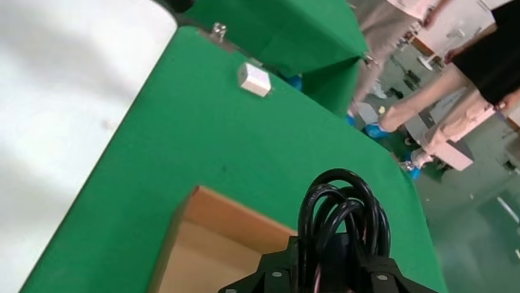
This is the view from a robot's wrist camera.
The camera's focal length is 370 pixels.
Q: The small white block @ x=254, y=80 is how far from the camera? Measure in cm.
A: 65.9
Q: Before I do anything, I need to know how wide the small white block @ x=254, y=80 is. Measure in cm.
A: 6.4
